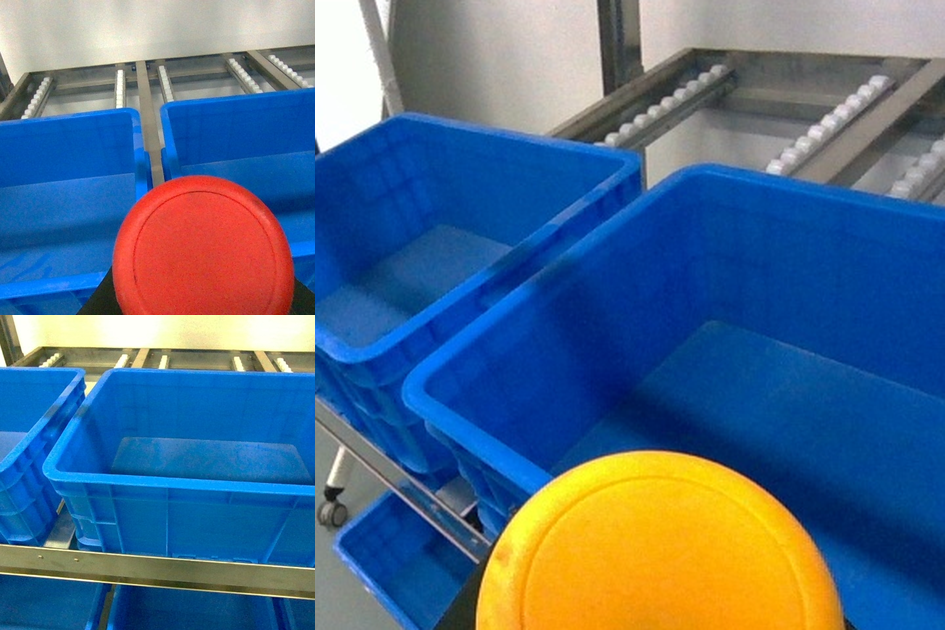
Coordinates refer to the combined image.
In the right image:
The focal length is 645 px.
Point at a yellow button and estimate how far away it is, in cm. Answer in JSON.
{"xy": [664, 613], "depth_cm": 6.5}
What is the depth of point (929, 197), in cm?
76.9
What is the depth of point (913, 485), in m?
0.458
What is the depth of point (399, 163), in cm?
84.3
